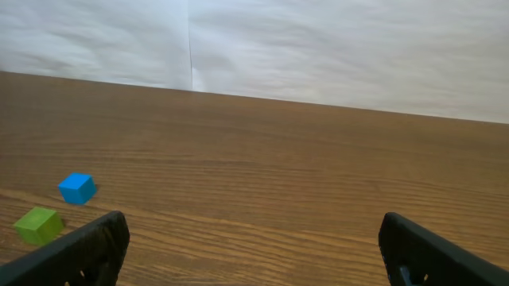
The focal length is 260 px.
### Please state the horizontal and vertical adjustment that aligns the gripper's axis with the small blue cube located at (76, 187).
218 mm left / 120 mm down.

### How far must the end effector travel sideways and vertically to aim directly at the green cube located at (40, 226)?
217 mm left / 120 mm down.

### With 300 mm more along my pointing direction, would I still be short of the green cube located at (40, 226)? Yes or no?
No.

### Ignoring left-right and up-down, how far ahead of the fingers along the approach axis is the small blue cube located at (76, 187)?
Approximately 174 mm.

